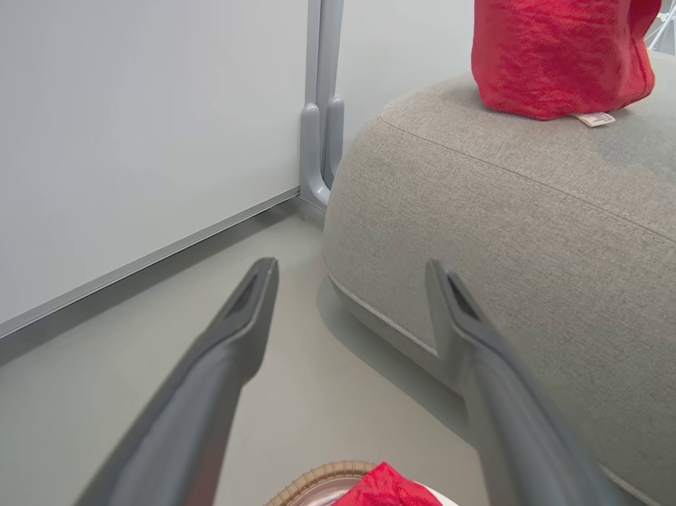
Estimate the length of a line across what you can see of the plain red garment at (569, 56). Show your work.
Physical size ≈ 15.7 cm
Opposite edges: (471, 56), (648, 56)
Size in pixels = 648 - 471 = 177 px
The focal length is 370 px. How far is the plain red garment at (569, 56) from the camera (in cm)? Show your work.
Distance from the camera = focal length × physical size / size in pixels = 370 × 15.7 / 177 = 32.8 cm
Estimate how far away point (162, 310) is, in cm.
55.5
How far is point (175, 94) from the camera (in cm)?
45.6
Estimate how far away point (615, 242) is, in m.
0.269
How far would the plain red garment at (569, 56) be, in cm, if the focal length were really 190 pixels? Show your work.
Distance from the camera = focal length × physical size / size in pixels = 190 × 15.7 / 177 = 16.9 cm
